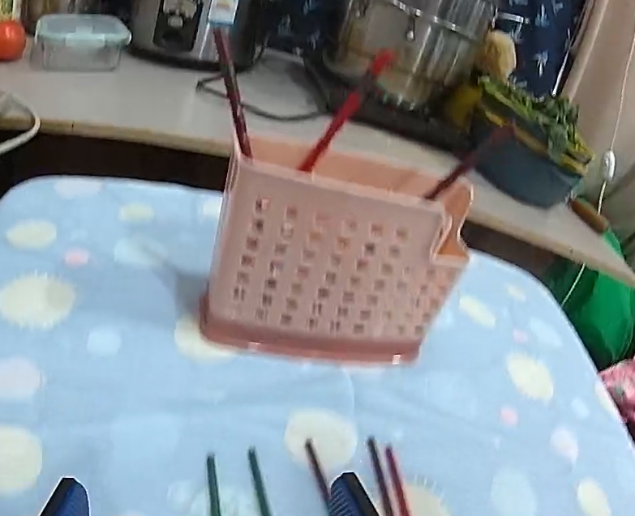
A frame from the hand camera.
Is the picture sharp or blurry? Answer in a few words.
Somewhat blurry
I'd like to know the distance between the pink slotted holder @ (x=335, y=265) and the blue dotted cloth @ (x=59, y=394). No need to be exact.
Around 201 millimetres.
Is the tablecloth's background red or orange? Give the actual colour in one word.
Blue
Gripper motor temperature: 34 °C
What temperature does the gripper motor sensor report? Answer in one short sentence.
The gripper motor is at 34 °C.
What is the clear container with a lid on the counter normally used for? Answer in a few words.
Storing food
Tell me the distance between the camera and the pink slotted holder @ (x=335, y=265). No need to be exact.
Around 337 millimetres.
